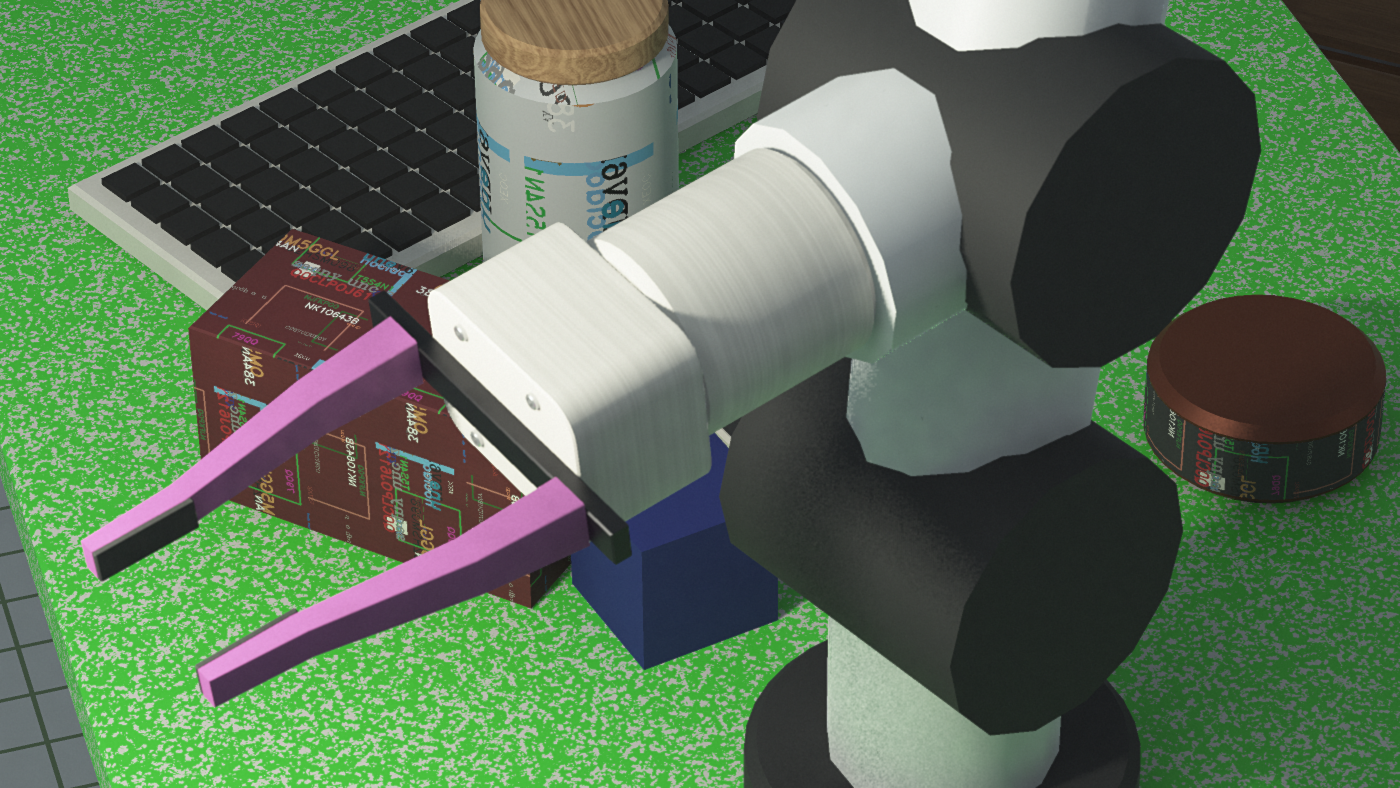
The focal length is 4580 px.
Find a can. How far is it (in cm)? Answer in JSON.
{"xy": [1264, 398], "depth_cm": 161.4}
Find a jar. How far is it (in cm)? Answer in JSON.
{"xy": [573, 115], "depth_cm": 162.7}
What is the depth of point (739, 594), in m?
1.558
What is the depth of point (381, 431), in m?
1.567
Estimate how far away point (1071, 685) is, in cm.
141.1
